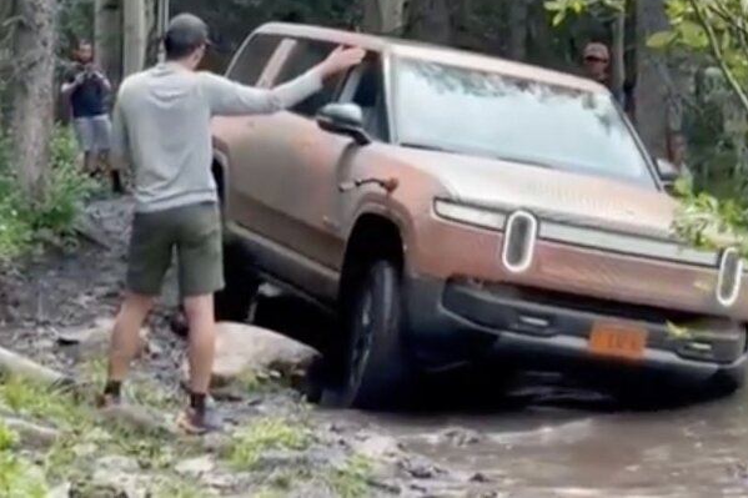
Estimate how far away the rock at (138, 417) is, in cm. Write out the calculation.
Opposite edges: (102, 408), (174, 434)
Actual size: about 29.5 cm
Apparent size = sqrt((174 - 102)^2 + (434 - 408)^2) = 77 px
Focal length: about 2830 px
Distance = focal length * actual size / apparent size = 2830 * 29.5 / 77 = 1084.2 cm
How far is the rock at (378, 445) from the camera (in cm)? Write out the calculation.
Opposite edges: (355, 448), (399, 446)
Actual size: about 17.7 cm
Apparent size = sqrt((399 - 355)^2 + (448 - 446)^2) = 44 px
Distance = focal length * actual size / apparent size = 2830 * 17.7 / 44 = 1138.4 cm
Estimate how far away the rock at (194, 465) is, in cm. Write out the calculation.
Opposite edges: (175, 469), (214, 461)
Actual size: about 14.2 cm
Apparent size = sqrt((214 - 175)^2 + (469 - 461)^2) = 40 px
Distance = focal length * actual size / apparent size = 2830 * 14.2 / 40 = 1004.6 cm
